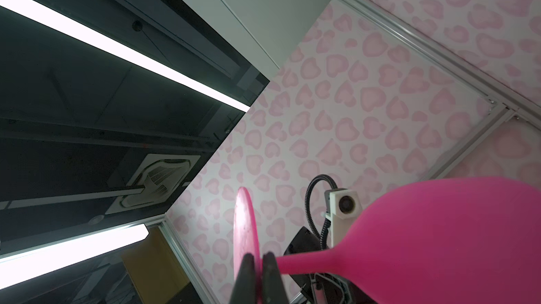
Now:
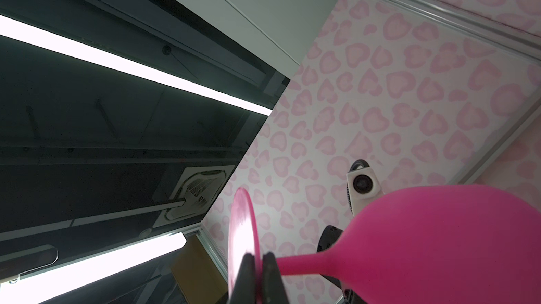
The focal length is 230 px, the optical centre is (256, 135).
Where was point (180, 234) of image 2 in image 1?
[142, 226]
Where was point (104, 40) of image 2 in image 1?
[65, 3]
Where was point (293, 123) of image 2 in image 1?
[270, 122]
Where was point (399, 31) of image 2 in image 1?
[376, 49]
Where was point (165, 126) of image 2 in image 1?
[128, 107]
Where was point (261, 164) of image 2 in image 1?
[234, 160]
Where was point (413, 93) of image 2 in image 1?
[382, 109]
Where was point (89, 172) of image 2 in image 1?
[34, 149]
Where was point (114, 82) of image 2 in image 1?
[73, 52]
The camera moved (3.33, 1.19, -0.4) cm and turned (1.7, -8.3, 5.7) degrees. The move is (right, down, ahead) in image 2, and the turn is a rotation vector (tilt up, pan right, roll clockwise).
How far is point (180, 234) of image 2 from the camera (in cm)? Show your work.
Match in image 1: (142, 226)
Lens distortion: small, but non-square pixels can throw off triangulation
Depth by eye ~ 86.1 cm
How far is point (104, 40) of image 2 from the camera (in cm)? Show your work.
Match in image 1: (65, 3)
Lens distortion: small, but non-square pixels can throw off triangulation
Depth by eye ~ 194.6 cm
